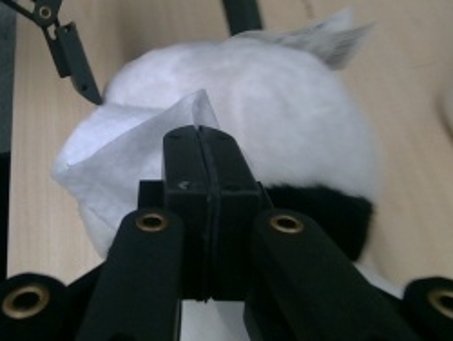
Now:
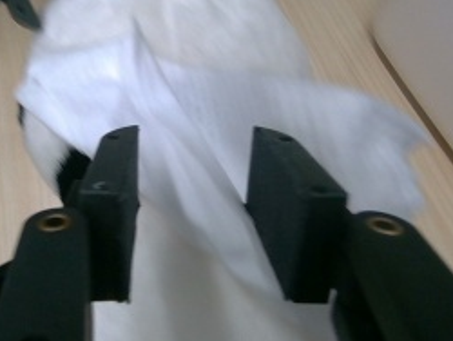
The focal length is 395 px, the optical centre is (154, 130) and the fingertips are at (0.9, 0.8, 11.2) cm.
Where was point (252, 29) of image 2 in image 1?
[321, 125]
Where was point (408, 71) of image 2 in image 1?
out of view
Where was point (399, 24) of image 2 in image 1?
out of view
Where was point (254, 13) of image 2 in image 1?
[324, 106]
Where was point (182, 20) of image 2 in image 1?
[251, 116]
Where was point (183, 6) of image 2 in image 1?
[253, 99]
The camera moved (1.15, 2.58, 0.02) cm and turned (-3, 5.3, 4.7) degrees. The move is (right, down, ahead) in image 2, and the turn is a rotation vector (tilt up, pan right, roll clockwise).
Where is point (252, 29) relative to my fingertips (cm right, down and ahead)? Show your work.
Same point in image 1: (321, 125)
Lens distortion: small
Corrected for the turn = (321, 125) rotated by (3, -5.3, -4.7) degrees = (278, 93)
Parallax in y = 93 − 29 = 64 px
Pixels from centre = 93 − 130 = -37 px
Depth = (focal length × move down − pixels from centre × move ahead) / parallax = (395 × 2.58 − (-37) × 0.02) / 64 = (1019.1 − (-0.74)) / 64 = 1019.84 / 64 = 15.9 cm
Right of the camera = (x − centre x) × depth / focal length = (252 − 154) × 15.9 / 395 = 3.9 cm
Down from the camera = (y − centre y) × depth / focal length = (29 − 130) × 15.9 / 395 = -4.1 cm
Offset = (right, down, depth) − fingertips = (3.9, -4.1, 15.9) − (0.9, 0.8, 11.2) = (3.0, -4.9, 4.7) cm
Between the fingers? no
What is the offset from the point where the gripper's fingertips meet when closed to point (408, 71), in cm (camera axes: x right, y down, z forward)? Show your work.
Same point in image 1: out of view, so can't triangulate
Estimated depth ≈ 26.1 cm
Right of the camera ≈ 17.0 cm
Down from the camera ≈ -3.9 cm
Offset = (right, down, depth) − fingertips = (17.0, -3.9, 26.1) − (0.9, 0.8, 11.2) = (16.1, -4.7, 14.9) cm
Between the fingers? no
